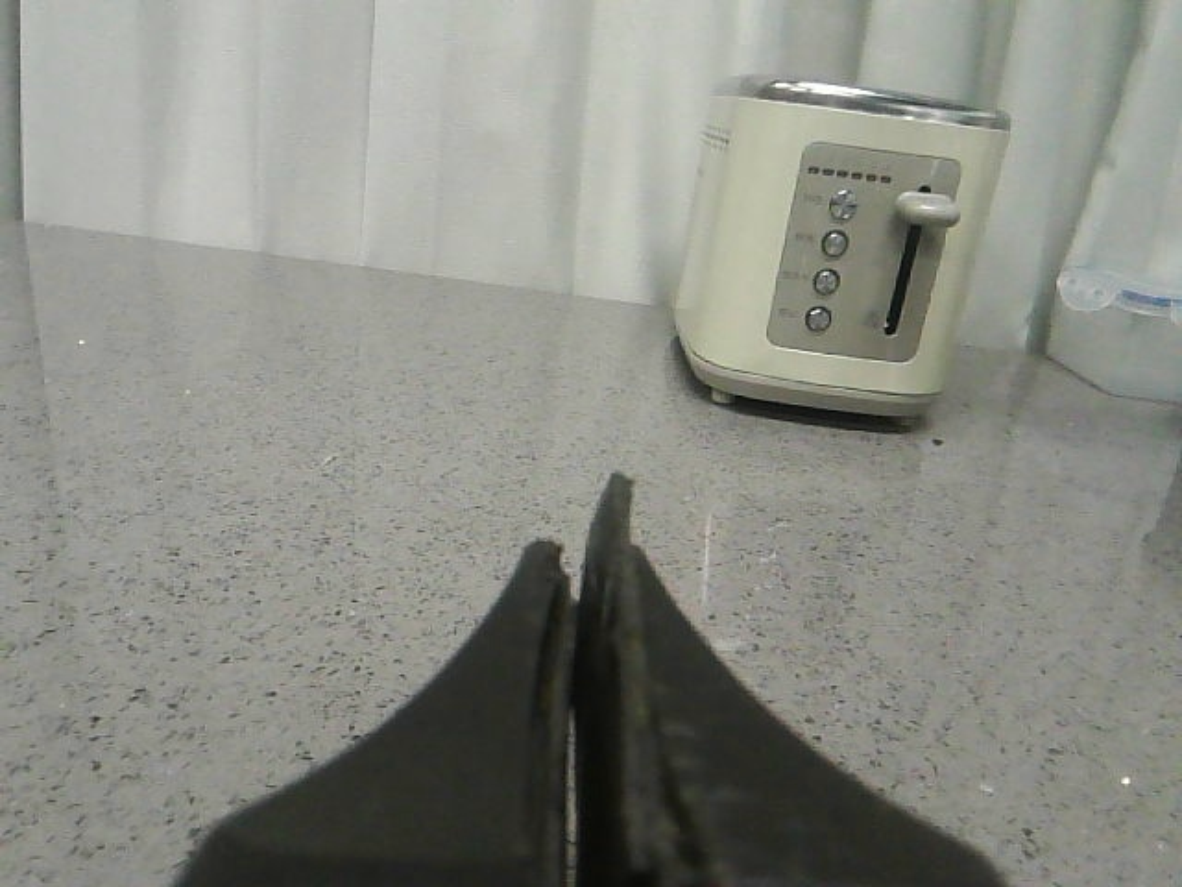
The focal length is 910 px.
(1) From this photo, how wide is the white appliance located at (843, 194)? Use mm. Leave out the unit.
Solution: 163
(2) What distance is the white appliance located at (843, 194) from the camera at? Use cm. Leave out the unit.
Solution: 47.3
